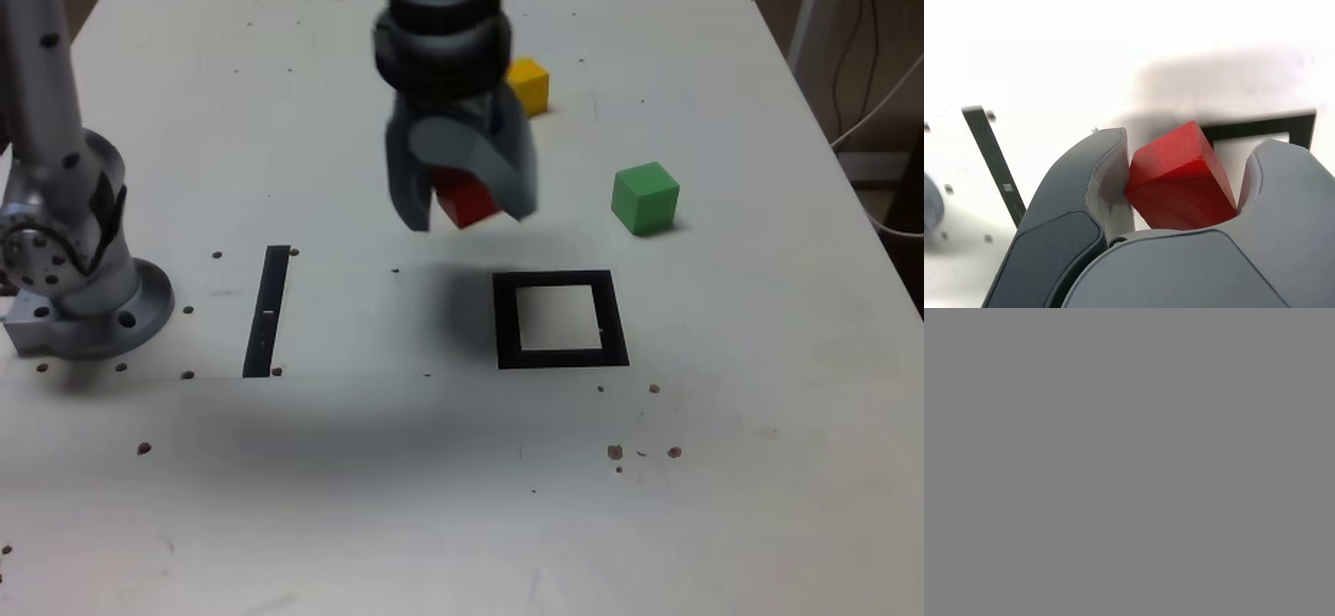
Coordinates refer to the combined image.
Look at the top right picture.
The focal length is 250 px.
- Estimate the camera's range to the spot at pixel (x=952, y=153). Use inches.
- 9.1 in
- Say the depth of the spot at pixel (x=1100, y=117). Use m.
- 0.208 m
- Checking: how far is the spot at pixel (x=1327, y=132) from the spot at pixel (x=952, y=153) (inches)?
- 12.9 in
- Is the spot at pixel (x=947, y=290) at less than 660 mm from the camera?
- yes
